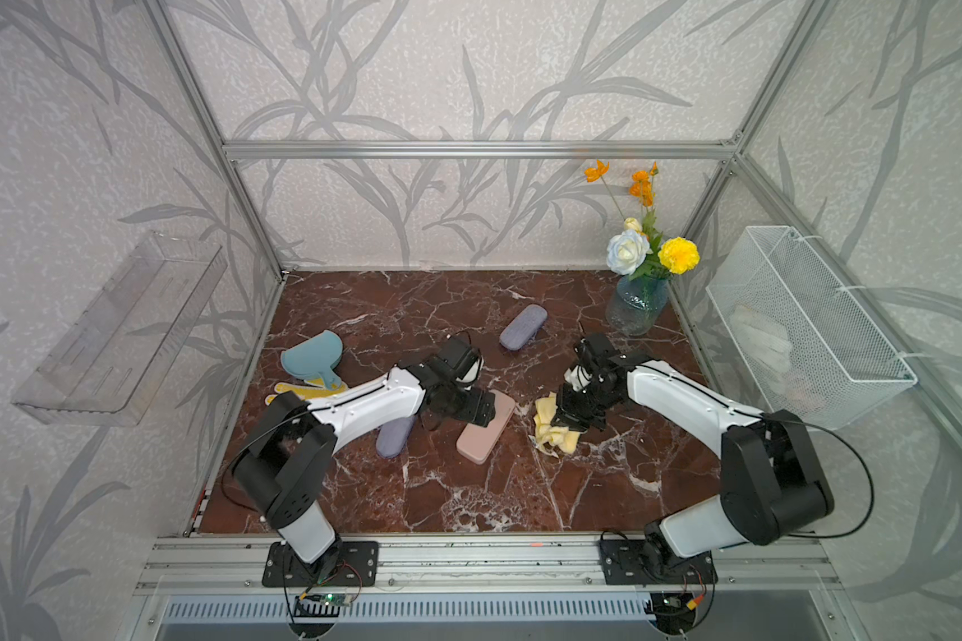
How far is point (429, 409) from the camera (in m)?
0.64
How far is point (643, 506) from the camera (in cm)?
82.1
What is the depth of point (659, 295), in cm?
100.3
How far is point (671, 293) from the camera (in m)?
1.22
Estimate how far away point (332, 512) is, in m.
0.81
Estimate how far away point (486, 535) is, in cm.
79.5
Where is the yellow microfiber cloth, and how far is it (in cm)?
(547, 435), 81.6 cm
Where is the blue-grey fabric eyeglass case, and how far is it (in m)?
(392, 436), 0.877 m
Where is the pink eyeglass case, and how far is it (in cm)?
(477, 442), 87.8 cm
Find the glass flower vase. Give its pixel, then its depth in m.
(635, 303), 1.008 m
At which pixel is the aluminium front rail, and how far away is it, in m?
(406, 566), 0.767 m
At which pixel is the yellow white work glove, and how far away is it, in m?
(313, 387), 0.979 m
